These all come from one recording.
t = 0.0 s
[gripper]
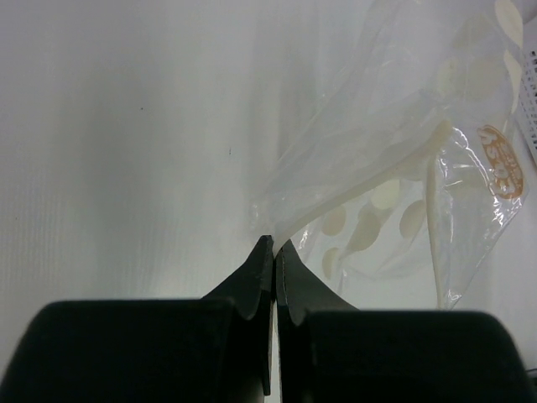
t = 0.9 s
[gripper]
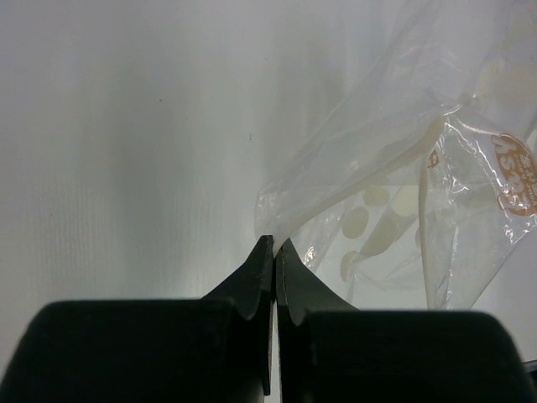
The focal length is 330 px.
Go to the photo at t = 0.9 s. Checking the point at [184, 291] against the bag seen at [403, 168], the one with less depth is the point at [184, 291].
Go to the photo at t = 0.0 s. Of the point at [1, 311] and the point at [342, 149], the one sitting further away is the point at [342, 149].
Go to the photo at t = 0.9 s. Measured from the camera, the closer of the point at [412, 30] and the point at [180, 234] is the point at [180, 234].
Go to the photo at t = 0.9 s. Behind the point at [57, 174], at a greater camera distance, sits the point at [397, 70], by 0.096 metres.
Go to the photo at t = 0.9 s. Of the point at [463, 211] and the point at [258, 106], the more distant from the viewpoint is the point at [463, 211].
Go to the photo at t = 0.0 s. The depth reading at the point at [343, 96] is 0.349 metres.
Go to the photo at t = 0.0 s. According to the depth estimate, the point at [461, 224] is 0.404 metres from the camera.
